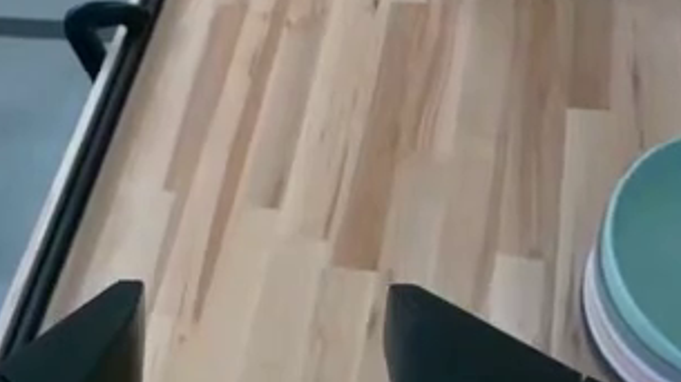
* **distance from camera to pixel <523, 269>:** 0.592 metres
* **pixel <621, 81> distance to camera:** 0.670 metres
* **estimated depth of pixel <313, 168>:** 0.655 metres
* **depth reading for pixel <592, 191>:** 0.621 metres
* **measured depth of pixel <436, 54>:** 0.704 metres
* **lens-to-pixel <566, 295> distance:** 0.579 metres
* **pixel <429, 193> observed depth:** 0.633 metres
